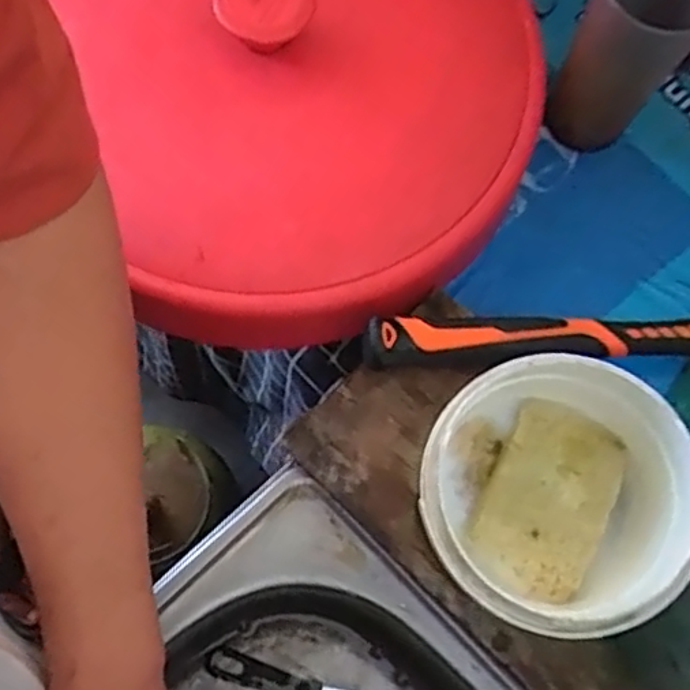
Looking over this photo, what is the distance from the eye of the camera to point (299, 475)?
20.91 inches

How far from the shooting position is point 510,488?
1.427 ft

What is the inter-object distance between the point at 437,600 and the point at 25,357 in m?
0.299

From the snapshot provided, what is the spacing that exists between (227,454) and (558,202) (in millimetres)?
652

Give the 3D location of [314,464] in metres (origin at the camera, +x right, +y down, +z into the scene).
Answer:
(-0.020, 0.077, 0.516)

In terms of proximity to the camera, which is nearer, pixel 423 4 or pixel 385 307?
pixel 385 307

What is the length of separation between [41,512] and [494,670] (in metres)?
0.298

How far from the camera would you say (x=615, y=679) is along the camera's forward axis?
48.2 centimetres

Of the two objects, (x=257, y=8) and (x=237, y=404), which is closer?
(x=257, y=8)

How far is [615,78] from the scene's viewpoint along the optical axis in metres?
0.554

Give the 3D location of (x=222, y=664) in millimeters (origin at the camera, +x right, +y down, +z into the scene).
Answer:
(-96, 251, 612)

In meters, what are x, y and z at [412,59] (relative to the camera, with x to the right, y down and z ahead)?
(0.046, -0.199, 0.584)

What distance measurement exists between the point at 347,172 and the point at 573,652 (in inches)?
13.28

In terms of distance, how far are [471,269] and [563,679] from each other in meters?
0.278

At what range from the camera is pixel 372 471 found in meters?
0.515

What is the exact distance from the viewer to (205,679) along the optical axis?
0.608 metres

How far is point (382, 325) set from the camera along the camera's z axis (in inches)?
19.77

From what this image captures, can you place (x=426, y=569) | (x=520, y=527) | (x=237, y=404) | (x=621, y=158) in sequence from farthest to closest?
(x=237, y=404) → (x=621, y=158) → (x=426, y=569) → (x=520, y=527)

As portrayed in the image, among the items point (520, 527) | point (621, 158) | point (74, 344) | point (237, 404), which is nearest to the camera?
point (74, 344)

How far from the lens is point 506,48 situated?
0.563 meters

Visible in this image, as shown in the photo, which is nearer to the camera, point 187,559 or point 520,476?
point 520,476

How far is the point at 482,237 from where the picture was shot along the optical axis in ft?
1.921
